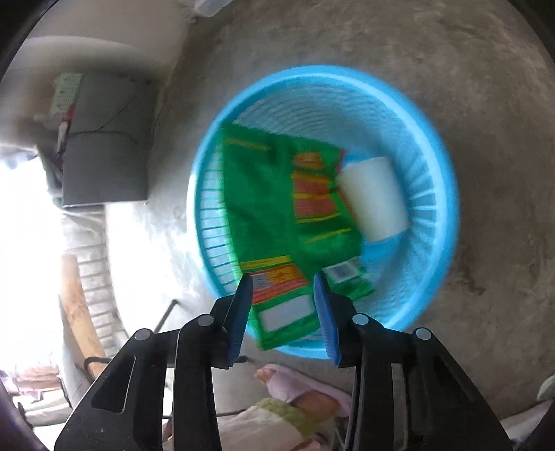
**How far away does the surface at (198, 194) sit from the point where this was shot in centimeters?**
22.9 centimetres

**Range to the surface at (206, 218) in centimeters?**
24.1 centimetres

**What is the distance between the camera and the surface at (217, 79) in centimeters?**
50.1 centimetres

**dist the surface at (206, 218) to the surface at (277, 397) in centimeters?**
46.0 centimetres

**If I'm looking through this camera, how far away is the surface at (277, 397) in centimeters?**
40.3 centimetres

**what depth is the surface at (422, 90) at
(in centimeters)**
24.4 centimetres

